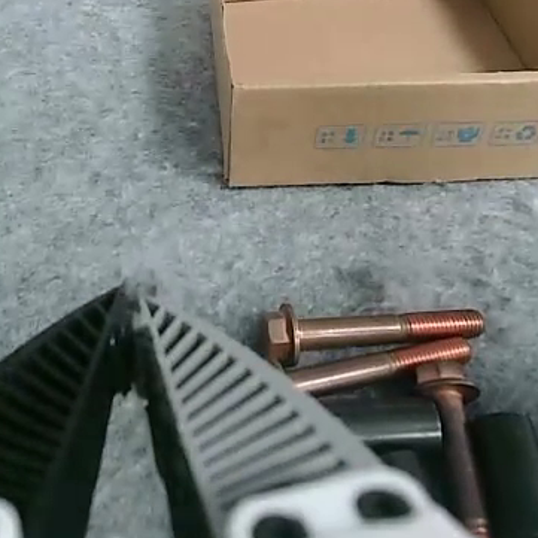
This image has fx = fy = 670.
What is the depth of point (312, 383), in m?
0.207
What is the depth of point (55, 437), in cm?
9.2
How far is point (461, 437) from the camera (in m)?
0.192
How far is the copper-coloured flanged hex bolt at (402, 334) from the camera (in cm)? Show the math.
Real span ≈ 7.3 cm
Edges: (264, 334), (480, 334)
Span in pixels = 480 - 264 = 216 px
Depth = focal length * real span / span in pixels = 670 * 7.3 / 216 = 22.6 cm
